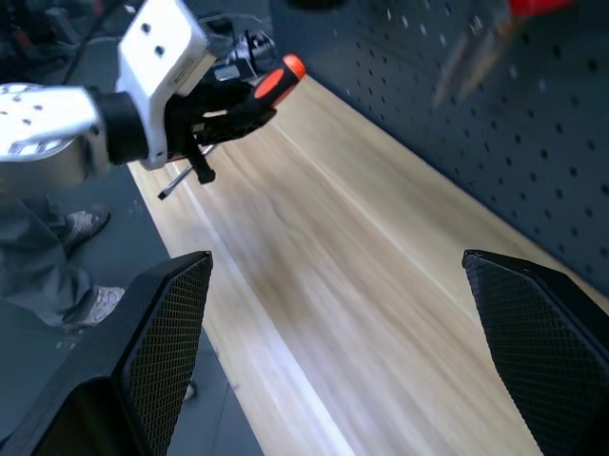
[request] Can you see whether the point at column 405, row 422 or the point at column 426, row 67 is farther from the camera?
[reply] point at column 426, row 67
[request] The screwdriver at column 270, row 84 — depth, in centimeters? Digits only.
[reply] 29.7
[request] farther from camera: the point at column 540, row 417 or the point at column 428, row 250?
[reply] point at column 428, row 250
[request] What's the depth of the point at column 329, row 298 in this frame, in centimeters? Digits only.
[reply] 33.6
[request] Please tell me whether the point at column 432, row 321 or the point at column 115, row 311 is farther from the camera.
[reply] point at column 432, row 321
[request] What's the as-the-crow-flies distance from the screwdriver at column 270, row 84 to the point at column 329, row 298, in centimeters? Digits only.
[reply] 18.8
